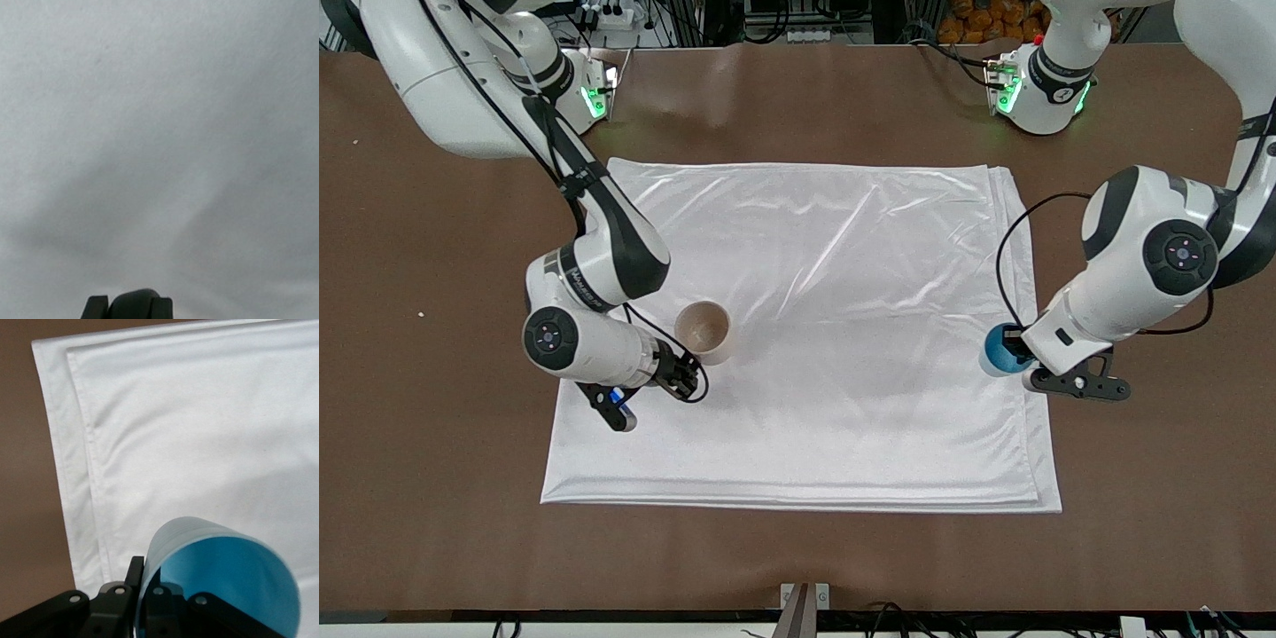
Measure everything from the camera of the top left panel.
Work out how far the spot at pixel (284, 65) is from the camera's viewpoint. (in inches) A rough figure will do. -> It's about 8 in away.
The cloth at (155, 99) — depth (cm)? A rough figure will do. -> 22 cm, roughly.
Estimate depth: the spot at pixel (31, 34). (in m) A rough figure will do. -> 0.21 m, roughly.
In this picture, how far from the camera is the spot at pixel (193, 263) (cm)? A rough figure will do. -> That's 25 cm.
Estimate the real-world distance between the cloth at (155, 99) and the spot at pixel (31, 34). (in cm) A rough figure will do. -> Approximately 7 cm.
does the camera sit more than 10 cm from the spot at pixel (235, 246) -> Yes
